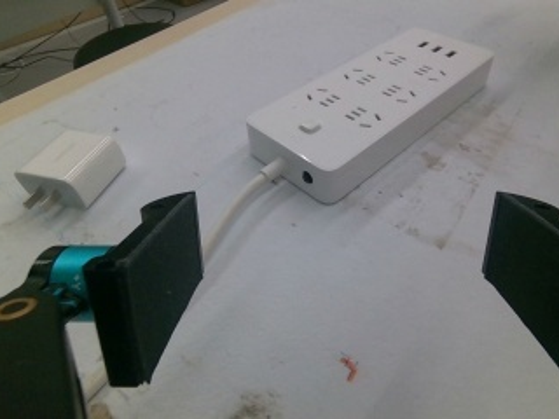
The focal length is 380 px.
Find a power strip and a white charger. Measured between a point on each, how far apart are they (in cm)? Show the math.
Power strip: at (338, 126), depth ≈ 25.9 cm
White charger: at (69, 173), depth ≈ 23.9 cm
Gap across the image ≈ 17.5 cm
Depth gap = 25.9 − 23.9 = 2.0 cm
Distance = √(gap across the image² + depth gap²) = √(17.5² + 2.0²) = 17.6 cm
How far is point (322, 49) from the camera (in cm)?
40.5
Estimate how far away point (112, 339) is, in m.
0.069
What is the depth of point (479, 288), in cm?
20.4
